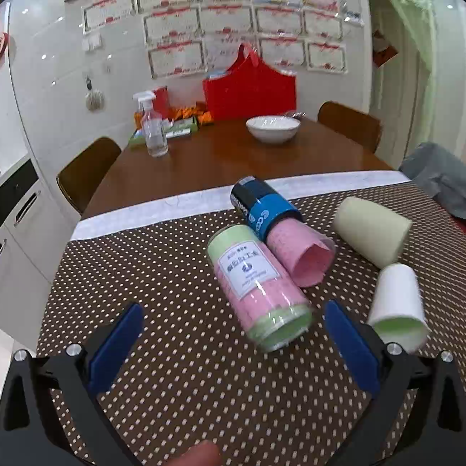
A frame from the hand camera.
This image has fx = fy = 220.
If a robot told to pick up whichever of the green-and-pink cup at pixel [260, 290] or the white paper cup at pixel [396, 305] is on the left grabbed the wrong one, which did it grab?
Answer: the white paper cup
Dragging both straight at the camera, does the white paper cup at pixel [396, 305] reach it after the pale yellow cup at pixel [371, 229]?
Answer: no
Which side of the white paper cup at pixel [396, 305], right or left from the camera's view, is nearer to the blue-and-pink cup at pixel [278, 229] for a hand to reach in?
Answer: left
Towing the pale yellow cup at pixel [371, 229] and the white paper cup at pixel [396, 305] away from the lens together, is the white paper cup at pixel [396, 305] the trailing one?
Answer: yes
